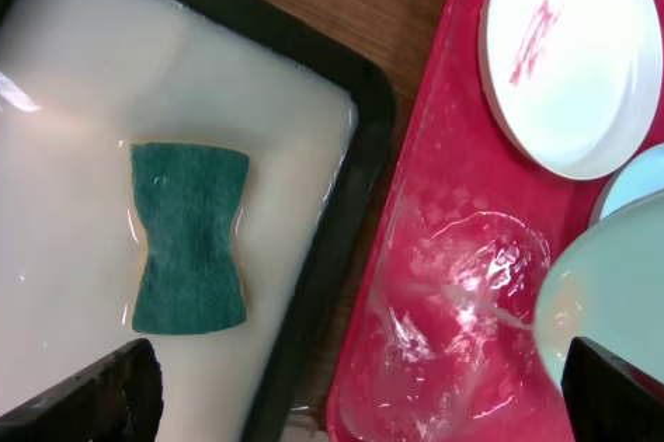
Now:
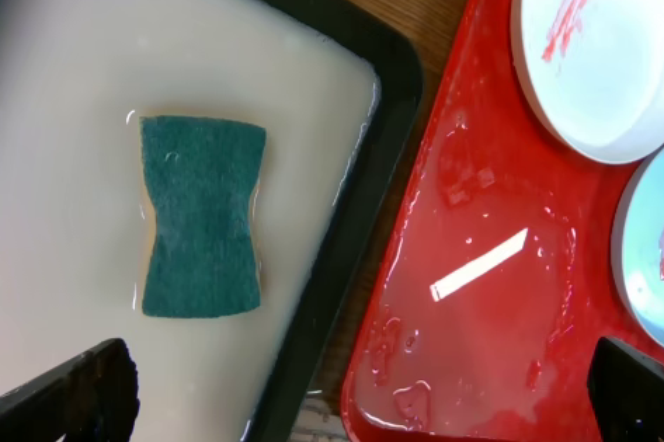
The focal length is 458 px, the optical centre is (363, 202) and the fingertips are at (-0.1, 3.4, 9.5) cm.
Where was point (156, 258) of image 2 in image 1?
[147, 277]
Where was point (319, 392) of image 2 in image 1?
[305, 407]
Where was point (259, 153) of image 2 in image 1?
[241, 178]
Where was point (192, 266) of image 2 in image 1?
[179, 284]
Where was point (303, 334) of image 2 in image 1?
[288, 349]
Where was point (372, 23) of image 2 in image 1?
[346, 52]
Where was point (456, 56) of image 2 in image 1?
[429, 83]
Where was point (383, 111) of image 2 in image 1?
[360, 134]
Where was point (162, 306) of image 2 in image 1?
[151, 322]
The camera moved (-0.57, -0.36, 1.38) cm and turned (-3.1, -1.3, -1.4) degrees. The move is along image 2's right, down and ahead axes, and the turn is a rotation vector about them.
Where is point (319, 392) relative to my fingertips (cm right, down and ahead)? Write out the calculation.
Match in image 1: (305, 407)
Lens distortion: small
Without the rotation = (305, 407) rotated by (3.1, 1.3, 1.4) degrees = (312, 376)
Shift in y = 376 - 392 = -16 px
Pixels from centre = 376 - 202 = 174 px
Depth = (focal length · move down - pixels from centre · move ahead) / shift = (458 · (-0.36) - 174 · 1.38) / (-16) = (-164.88 - 240.12) / (-16) = -405 / (-16) = 25.3 cm
Right of the camera = (x - centre x) · depth / focal length = (319 - 363) · 25.3 / 458 = -2.4 cm
Down from the camera = (y - centre y) · depth / focal length = (392 - 202) · 25.3 / 458 = 10.5 cm
Offset = (right, down, depth) - fingertips = (-2.4, 10.5, 25.3) - (-0.1, 3.4, 9.5) = (-2.3, 7.1, 15.8) cm
If I closed now, would that point be between the fingertips? no
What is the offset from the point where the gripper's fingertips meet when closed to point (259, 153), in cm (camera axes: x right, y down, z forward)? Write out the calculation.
Match in image 1: (241, 178)
Lens distortion: small
Without the rotation = (241, 178) rotated by (3.1, 1.3, 1.4) degrees = (252, 150)
Shift in x = 252 - 259 = -7 px, too small to triangulate
Depth by eye ≈ 21.3 cm
Right of the camera = (x - centre x) · depth / focal length = (259 - 363) · 21.3 / 458 = -4.8 cm
Down from the camera = (y - centre y) · depth / focal length = (153 - 202) · 21.3 / 458 = -2.3 cm
Offset = (right, down, depth) - fingertips = (-4.8, -2.3, 21.3) - (-0.1, 3.4, 9.5) = (-4.7, -5.7, 11.8) cm
If I closed now, would that point be between the fingertips? no
